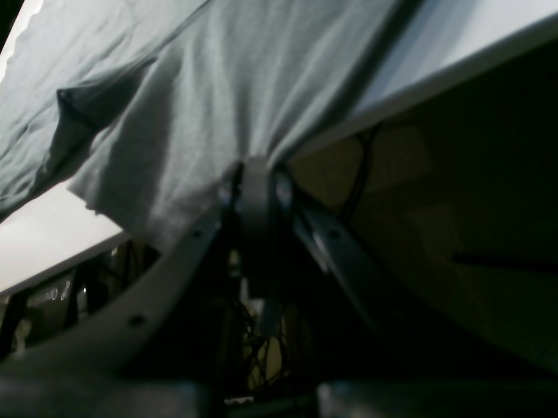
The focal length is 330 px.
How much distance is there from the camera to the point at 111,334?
0.175ft

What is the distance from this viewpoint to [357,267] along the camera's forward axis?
0.237 ft

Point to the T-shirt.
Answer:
(191, 113)

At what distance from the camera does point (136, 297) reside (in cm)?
6.2

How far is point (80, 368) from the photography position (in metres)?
0.046

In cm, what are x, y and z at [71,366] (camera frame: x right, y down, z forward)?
(-3.1, 2.3, 4.7)

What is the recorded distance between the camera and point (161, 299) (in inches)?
2.44

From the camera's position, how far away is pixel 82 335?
0.173 ft

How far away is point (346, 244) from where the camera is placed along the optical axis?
0.080m

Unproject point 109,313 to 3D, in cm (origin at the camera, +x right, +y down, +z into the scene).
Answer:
(-3.1, 1.9, 5.8)

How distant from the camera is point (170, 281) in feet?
0.220
